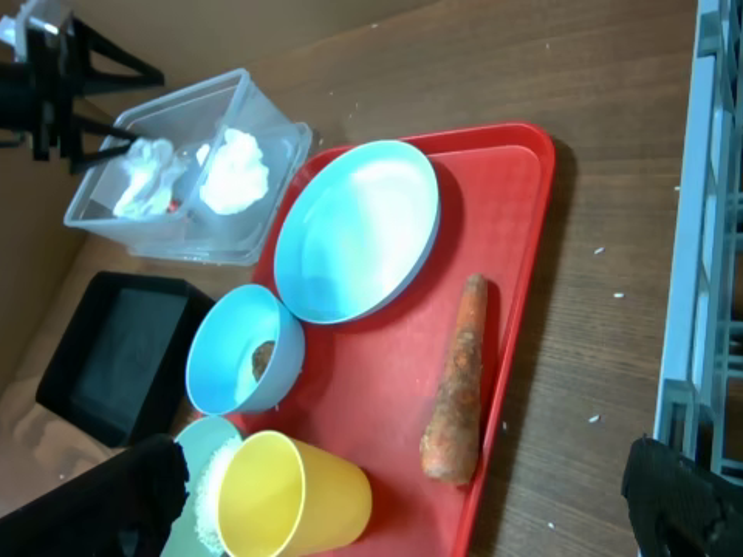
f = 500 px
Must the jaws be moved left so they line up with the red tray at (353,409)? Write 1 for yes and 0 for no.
1
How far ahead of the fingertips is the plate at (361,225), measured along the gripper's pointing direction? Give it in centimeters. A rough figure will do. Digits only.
38
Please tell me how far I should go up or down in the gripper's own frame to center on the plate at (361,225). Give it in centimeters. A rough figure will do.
down 8
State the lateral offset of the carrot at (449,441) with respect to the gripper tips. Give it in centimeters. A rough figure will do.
right 3
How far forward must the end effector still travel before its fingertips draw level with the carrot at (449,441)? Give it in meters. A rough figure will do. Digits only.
0.16
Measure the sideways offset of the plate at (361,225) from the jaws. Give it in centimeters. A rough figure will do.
left 4
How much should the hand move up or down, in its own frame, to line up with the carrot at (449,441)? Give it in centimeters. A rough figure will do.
down 14
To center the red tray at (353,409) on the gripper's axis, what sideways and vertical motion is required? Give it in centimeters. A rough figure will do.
left 4, down 19
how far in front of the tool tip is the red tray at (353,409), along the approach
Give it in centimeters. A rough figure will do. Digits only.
24
